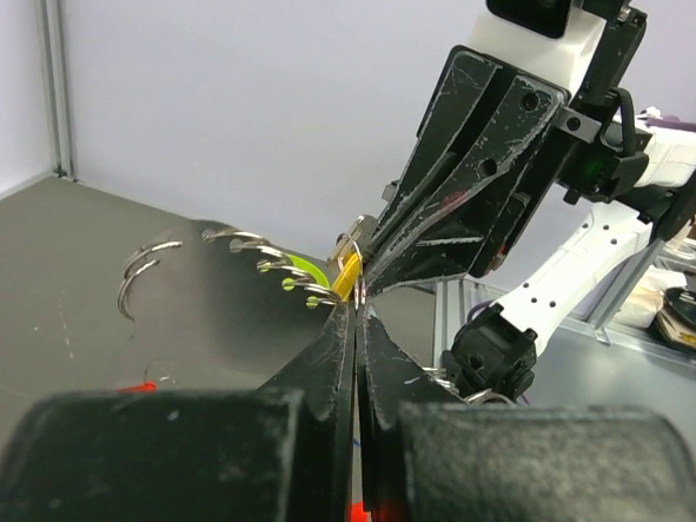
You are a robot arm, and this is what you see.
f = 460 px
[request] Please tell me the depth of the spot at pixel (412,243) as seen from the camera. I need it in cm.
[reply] Approx. 20.0 cm
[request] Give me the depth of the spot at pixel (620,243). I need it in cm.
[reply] Approx. 49.6 cm
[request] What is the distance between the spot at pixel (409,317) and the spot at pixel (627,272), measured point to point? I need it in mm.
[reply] Approx. 386 mm
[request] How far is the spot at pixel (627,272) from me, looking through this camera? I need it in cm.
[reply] Approx. 76.8 cm
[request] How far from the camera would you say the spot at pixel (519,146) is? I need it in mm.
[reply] Approx. 195 mm
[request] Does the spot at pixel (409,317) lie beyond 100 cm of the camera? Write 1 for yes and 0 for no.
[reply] 0
